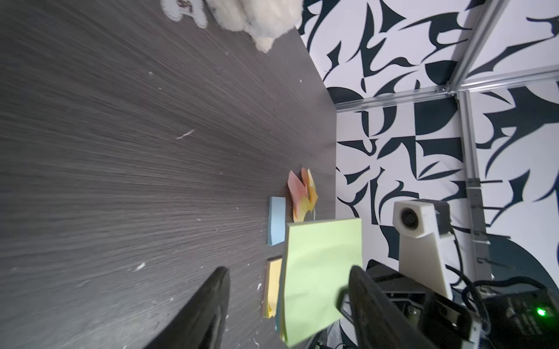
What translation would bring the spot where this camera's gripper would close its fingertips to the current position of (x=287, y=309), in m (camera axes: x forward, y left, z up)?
(0.040, -0.002, -0.041)

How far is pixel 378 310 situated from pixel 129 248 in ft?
0.575

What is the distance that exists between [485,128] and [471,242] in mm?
365

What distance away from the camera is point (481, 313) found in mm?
192

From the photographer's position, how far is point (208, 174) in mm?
222

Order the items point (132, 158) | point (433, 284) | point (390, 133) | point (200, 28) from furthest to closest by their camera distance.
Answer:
point (390, 133) > point (200, 28) > point (433, 284) > point (132, 158)

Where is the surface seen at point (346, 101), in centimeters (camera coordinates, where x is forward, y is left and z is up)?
(85.7, -27.2, 27.1)

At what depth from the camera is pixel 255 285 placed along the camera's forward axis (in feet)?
0.976

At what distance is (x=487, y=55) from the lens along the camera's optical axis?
1.894ft

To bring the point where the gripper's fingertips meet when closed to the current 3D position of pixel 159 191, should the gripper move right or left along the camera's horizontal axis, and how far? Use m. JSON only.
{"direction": "left", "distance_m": 0.111}

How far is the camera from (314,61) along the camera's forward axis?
61.4 centimetres

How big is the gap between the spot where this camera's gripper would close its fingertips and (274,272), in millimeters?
265

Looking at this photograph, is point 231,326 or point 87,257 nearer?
point 87,257

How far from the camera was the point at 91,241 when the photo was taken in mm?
133

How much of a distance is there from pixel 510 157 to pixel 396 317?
2.936ft

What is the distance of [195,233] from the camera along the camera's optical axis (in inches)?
8.08

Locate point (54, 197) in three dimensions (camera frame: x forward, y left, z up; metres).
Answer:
(0.119, 0.140, -0.017)

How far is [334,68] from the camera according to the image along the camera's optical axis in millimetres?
646

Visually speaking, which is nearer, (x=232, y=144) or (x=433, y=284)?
(x=433, y=284)

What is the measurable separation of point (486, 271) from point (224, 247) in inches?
31.94

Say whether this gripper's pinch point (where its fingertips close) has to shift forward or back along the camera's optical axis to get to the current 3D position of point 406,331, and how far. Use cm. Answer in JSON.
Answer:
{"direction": "back", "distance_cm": 3.6}

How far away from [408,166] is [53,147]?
0.895m

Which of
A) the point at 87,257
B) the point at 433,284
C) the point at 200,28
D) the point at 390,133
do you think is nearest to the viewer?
the point at 87,257

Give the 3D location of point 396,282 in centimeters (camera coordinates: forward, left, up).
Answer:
(18.0, -10.3, -9.9)

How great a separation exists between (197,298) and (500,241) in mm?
894

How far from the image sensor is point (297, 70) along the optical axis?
1.530 feet

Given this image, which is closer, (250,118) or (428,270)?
(428,270)
